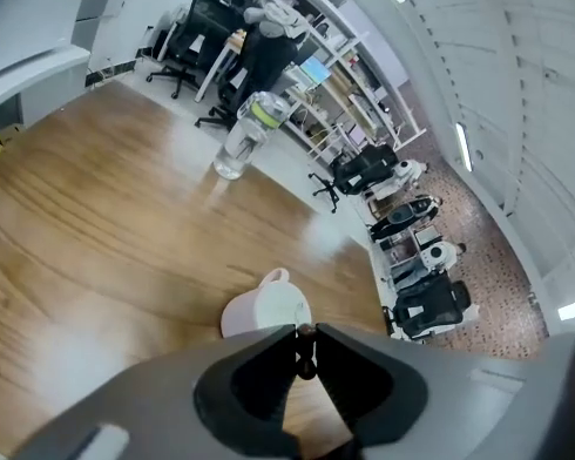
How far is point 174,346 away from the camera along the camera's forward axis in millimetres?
199

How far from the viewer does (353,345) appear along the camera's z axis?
0.209 ft

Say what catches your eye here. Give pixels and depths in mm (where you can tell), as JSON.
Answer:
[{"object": "spoon", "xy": [305, 363], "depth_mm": 89}, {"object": "white cup", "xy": [255, 312]}]

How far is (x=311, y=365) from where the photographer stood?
8.8cm

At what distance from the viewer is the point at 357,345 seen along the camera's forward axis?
0.063 meters
